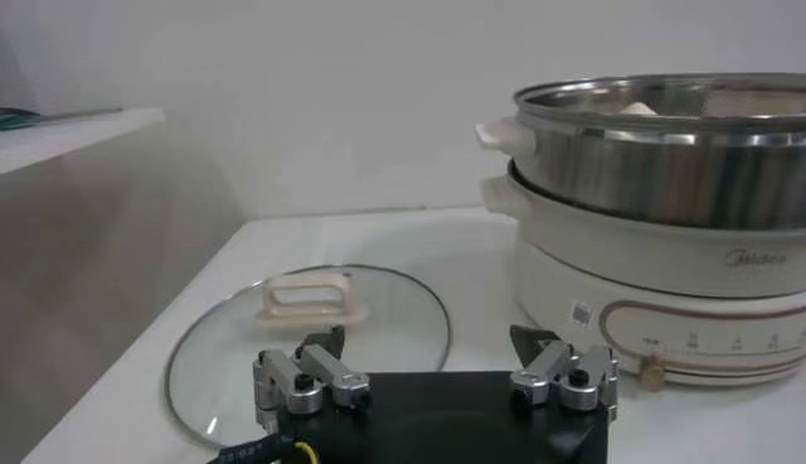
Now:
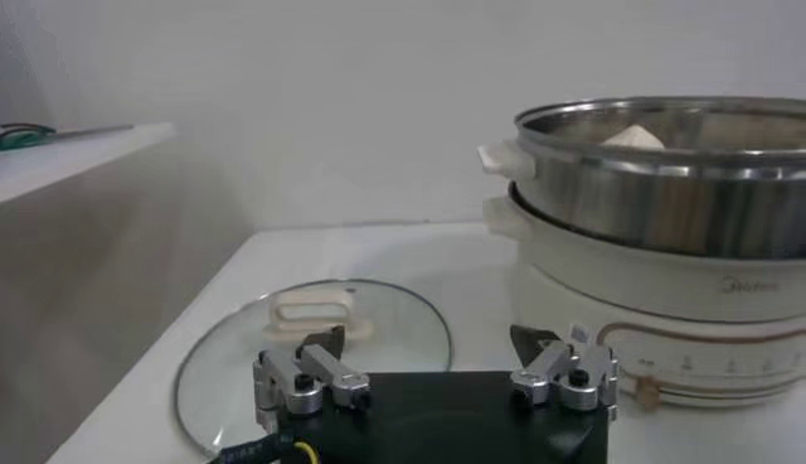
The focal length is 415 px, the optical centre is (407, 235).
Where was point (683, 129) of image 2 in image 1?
[686, 106]
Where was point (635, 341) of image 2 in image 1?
[638, 319]
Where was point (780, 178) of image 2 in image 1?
[789, 144]
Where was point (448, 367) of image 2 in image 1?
[446, 354]
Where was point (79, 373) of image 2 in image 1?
[73, 366]
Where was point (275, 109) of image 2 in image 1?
[267, 92]
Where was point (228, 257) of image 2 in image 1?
[222, 246]
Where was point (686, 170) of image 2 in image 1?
[692, 138]
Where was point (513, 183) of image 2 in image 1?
[512, 162]
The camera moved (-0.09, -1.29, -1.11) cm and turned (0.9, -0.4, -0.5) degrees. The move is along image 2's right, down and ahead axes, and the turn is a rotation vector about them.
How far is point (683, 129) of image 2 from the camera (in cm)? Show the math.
In image 1: (686, 106)
Lens distortion: small
With the camera's turn undone = (686, 106) rotated by (-0.9, 0.4, 0.5) degrees = (690, 115)
Disparity in y = 115 - 129 = -14 px
Pixels from centre = 115 - 235 = -120 px
Depth = (focal length · move down - pixels from centre · move ahead) / disparity = (415 · (-1.29) - (-120) · (-1.11)) / (-14) = (-535.35 - 133.2) / (-14) = -668.55 / (-14) = 47.8 cm
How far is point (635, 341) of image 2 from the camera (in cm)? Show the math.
In image 1: (638, 319)
Lens distortion: small
With the camera's turn undone = (638, 319) rotated by (-0.9, 0.4, 0.5) degrees = (642, 328)
Disparity in y = 328 - 341 = -13 px
Pixels from centre = 328 - 235 = 93 px
Depth = (focal length · move down - pixels from centre · move ahead) / disparity = (415 · (-1.29) - 93 · (-1.11)) / (-13) = (-535.35 - (-103.23)) / (-13) = -432.12 / (-13) = 33.2 cm
